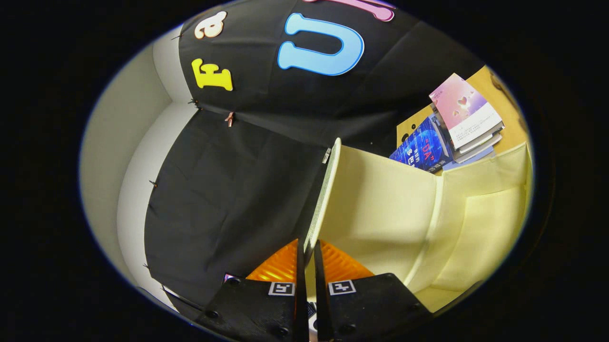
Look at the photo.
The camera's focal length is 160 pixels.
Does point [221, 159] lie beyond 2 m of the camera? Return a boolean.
False
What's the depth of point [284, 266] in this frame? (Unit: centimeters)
Approx. 9.1 cm
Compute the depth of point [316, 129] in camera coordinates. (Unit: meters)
Approx. 0.908 m
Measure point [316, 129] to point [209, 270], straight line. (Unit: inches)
Approx. 47.0 in
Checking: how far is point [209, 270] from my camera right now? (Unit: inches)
Approx. 24.2 in
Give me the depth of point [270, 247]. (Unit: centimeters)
Approx. 75.4 cm
